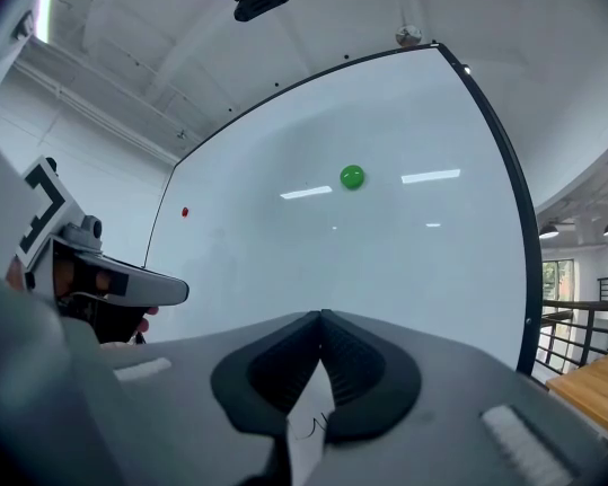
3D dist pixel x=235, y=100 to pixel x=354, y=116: 2972 mm
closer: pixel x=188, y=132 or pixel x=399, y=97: pixel x=399, y=97
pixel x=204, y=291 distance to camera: 315 mm
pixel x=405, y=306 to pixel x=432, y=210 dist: 98 mm
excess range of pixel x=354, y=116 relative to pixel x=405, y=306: 71 mm
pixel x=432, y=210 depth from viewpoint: 140 mm
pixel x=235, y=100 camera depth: 2069 mm
